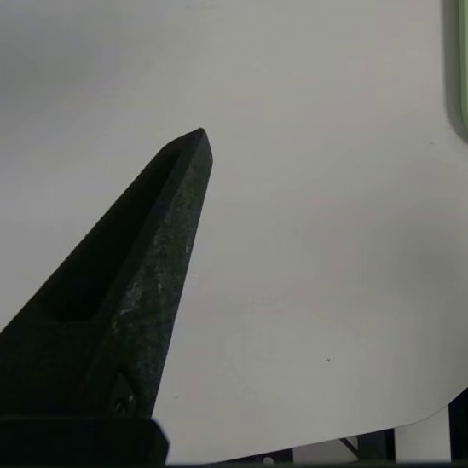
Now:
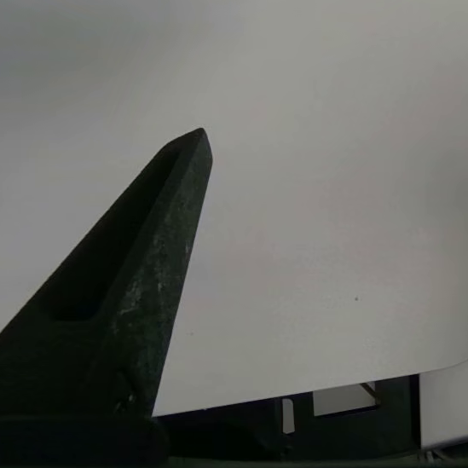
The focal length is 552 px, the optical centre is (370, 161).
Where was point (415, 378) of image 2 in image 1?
[390, 434]
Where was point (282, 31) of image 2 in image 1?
[260, 122]
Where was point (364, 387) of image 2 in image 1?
[345, 443]
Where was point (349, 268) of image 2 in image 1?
[322, 330]
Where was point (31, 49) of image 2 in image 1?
[42, 142]
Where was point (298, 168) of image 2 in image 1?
[275, 241]
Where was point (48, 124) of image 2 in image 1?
[54, 207]
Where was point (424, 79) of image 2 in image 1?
[386, 160]
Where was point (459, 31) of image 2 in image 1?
[416, 117]
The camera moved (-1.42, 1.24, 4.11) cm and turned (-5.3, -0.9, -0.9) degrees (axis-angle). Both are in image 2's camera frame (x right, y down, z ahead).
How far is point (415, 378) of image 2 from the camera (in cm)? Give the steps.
Same point in image 1: (390, 434)
Lens distortion: small
Without the rotation = (390, 434) rotated by (5.3, 0.9, 0.9) degrees = (394, 374)
Parallax in x = 394 - 415 = -21 px
Pixels from centre = 394 - 370 = 24 px
Depth = (focal length * move right - pixels from centre * move ahead) / parallax = (552 * (-1.42) - 24 * 4.11) / (-21) = (-783.84 - 98.64) / (-21) = -882.48 / (-21) = 42.0 cm
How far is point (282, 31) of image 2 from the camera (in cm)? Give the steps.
Same point in image 1: (260, 122)
Lens distortion: small
Without the rotation = (260, 122) rotated by (5.3, 0.9, 0.9) degrees = (269, 69)
Parallax in y = 69 - 31 = 38 px
Pixels from centre = 69 - 161 = -92 px
Depth = (focal length * move down - pixels from centre * move ahead) / parallax = (552 * 1.24 - (-92) * 4.11) / 38 = (684.48 - (-378.12)) / 38 = 1062.6 / 38 = 28.0 cm
